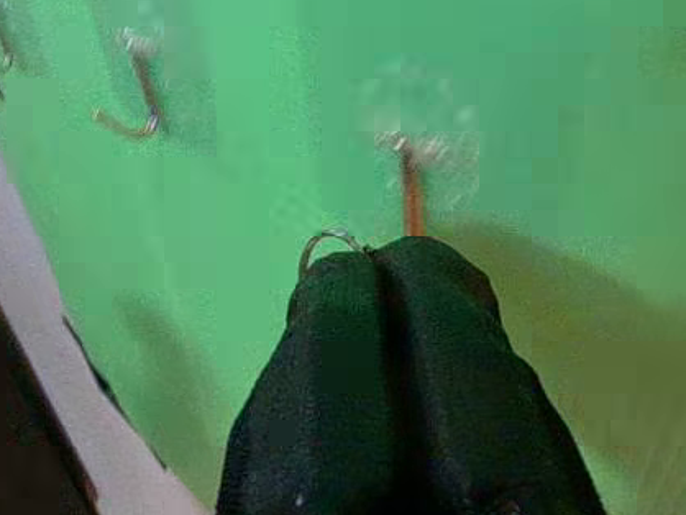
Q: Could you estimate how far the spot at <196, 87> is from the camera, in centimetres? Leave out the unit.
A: 14.3
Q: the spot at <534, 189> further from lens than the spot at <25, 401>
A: no
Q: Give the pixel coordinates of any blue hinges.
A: not in frame
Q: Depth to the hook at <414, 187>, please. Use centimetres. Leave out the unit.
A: 10.9
